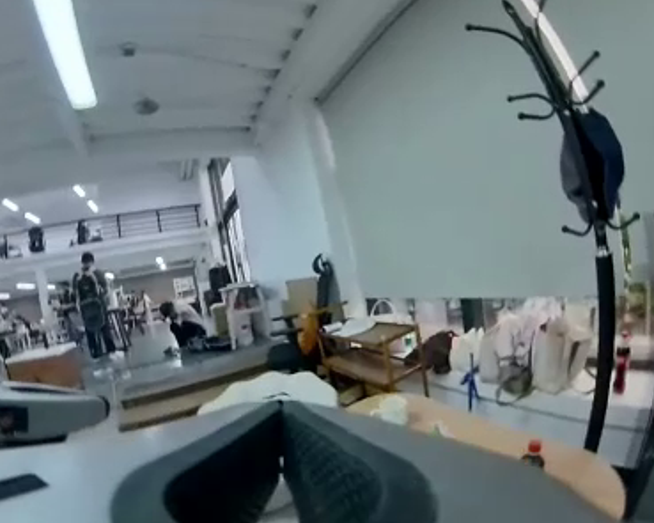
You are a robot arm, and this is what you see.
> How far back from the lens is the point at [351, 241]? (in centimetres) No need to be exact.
~226 cm
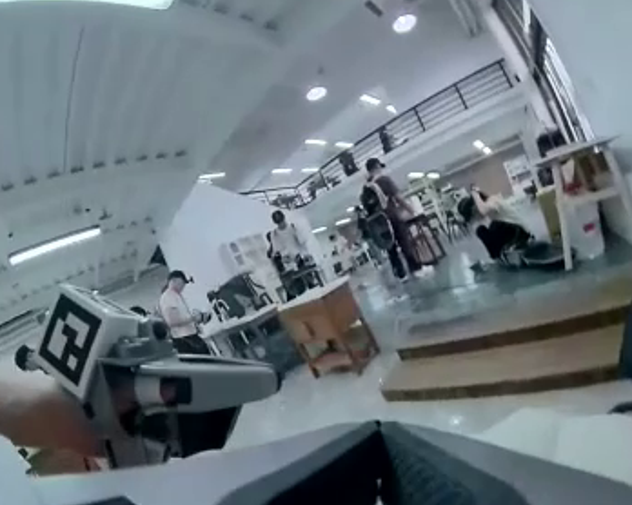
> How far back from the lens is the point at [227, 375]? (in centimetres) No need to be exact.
~19 cm
